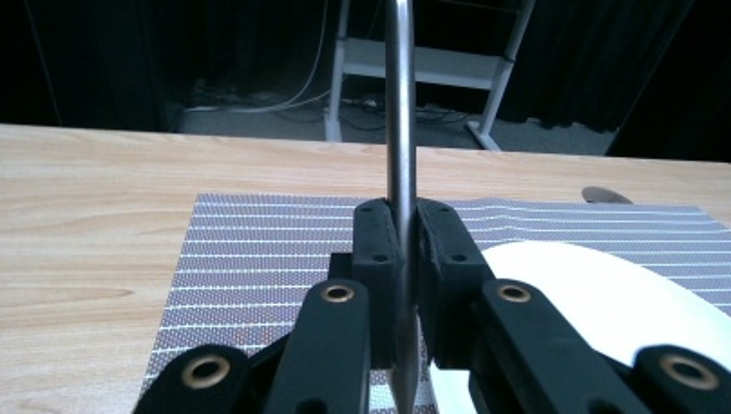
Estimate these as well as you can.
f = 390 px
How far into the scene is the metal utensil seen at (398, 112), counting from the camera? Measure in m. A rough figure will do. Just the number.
0.10
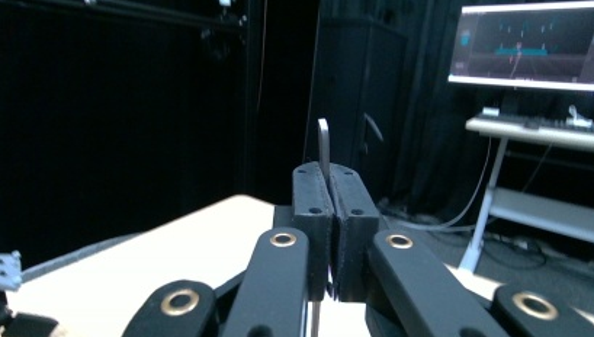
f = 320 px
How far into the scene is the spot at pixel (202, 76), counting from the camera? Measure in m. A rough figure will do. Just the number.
1.39
